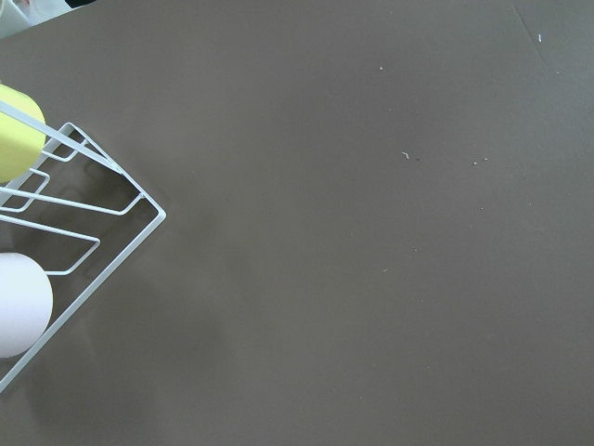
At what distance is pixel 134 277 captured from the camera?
40.6 centimetres

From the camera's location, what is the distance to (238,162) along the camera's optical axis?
410 mm

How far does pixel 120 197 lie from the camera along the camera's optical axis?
415mm

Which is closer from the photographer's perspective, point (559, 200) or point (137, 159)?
point (559, 200)

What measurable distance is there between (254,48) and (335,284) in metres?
0.242

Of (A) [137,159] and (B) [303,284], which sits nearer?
(B) [303,284]

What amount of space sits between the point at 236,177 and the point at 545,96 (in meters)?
0.293

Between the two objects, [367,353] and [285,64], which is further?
[285,64]

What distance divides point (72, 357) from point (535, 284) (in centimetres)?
42.0

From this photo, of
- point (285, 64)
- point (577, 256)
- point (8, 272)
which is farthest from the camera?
point (285, 64)

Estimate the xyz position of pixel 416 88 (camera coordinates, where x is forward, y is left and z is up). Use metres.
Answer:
(0.403, -0.111, 0.128)

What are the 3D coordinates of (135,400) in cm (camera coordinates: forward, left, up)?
(39.0, 14.7, -15.9)

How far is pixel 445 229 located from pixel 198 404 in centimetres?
26.9

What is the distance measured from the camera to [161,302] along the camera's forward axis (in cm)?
40.0

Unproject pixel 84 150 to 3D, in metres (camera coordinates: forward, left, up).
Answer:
(0.357, 0.176, 0.062)

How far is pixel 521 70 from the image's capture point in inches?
15.60

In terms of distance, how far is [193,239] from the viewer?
40.5 cm

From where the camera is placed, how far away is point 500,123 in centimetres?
39.2

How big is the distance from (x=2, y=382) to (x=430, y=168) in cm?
43.9

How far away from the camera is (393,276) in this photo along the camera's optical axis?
383 mm

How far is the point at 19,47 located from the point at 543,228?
0.544m

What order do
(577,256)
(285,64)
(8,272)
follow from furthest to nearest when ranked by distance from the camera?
(285,64) → (577,256) → (8,272)

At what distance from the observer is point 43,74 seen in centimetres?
44.2
